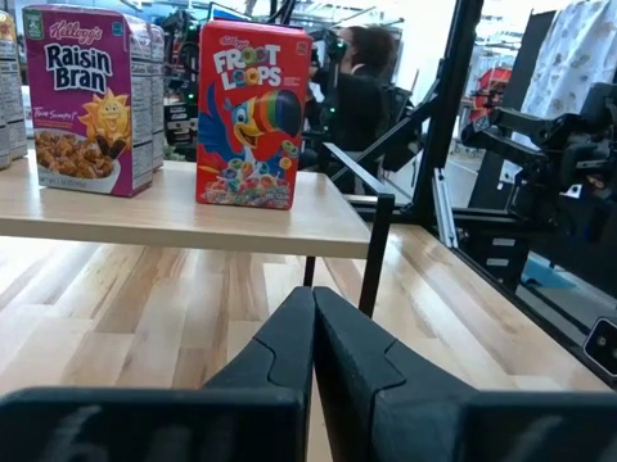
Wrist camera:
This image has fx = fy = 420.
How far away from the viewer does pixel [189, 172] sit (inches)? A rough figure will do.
Approximately 16 inches
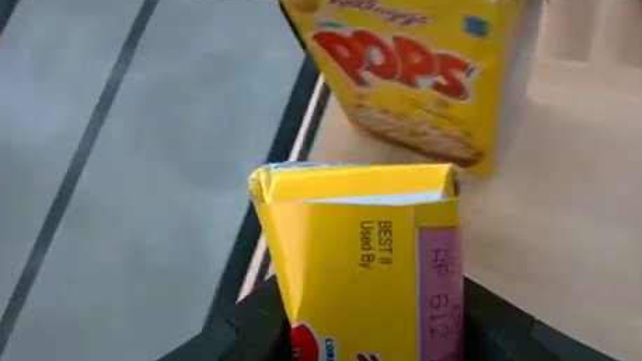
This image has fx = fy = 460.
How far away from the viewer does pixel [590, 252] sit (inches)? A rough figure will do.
Approximately 7 inches
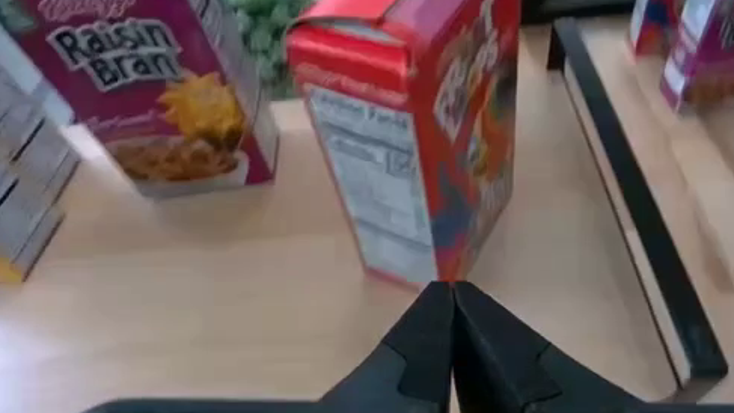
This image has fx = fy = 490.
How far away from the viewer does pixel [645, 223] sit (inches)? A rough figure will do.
Approximately 7 inches
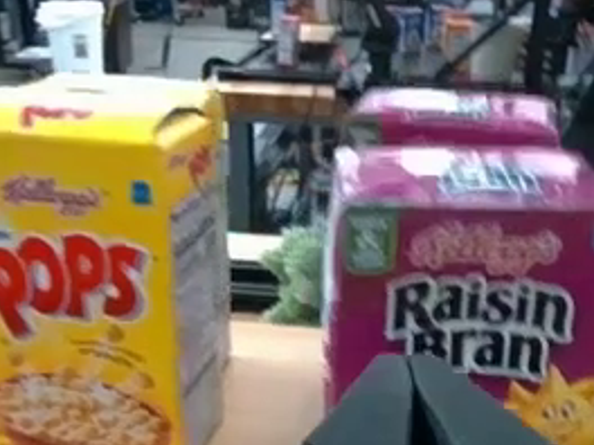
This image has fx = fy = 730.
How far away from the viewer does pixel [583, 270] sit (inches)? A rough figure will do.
Approximately 7 inches
